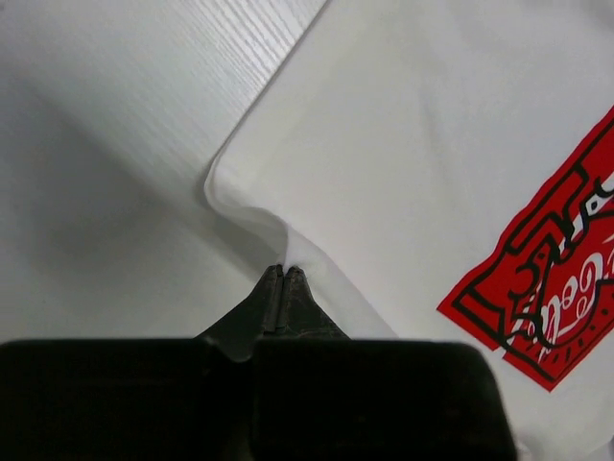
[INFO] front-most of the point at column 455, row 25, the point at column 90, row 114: The point at column 90, row 114
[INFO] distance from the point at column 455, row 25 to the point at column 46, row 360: 10.2in
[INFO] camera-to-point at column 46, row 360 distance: 1.3in
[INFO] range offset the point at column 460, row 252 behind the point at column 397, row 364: 10.4in
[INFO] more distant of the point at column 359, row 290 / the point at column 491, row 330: The point at column 491, row 330
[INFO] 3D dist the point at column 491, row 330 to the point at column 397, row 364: 14.6in
